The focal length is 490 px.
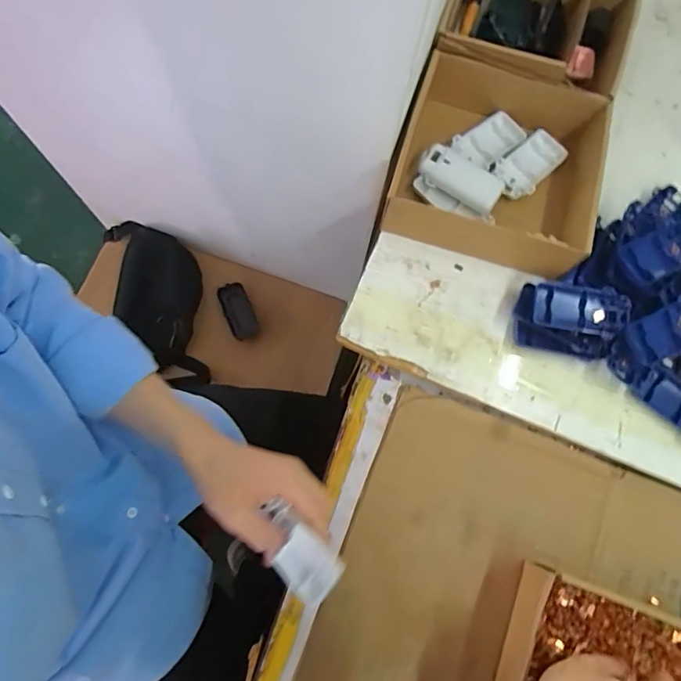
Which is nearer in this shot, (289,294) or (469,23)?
(469,23)

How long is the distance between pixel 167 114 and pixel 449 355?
457mm

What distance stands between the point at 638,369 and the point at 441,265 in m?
0.225

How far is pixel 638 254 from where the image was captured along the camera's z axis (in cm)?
49.9

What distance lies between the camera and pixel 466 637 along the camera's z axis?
449 mm

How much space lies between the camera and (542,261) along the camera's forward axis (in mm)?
509

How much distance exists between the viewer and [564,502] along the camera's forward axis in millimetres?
493

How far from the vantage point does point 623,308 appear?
0.503m

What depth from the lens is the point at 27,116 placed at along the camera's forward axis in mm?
659

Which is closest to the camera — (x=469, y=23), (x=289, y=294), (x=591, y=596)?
(x=591, y=596)

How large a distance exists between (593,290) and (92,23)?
23.78 inches

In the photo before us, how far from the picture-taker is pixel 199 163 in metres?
0.678

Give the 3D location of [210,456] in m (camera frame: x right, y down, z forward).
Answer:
(-0.111, 0.100, 0.418)

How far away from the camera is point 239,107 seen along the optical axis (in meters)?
0.591

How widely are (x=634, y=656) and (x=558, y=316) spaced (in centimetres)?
32.3

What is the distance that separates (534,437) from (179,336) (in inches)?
25.93

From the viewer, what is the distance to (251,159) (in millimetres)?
644

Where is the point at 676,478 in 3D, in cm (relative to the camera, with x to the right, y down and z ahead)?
(34.3, 14.1, 49.7)

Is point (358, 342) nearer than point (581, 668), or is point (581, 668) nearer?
point (581, 668)

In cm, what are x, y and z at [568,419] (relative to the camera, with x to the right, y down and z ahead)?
(23.7, 8.2, 50.5)

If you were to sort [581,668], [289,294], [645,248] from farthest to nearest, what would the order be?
[289,294] > [645,248] > [581,668]

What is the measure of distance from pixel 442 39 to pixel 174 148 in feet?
1.207

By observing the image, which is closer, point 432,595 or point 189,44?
point 432,595
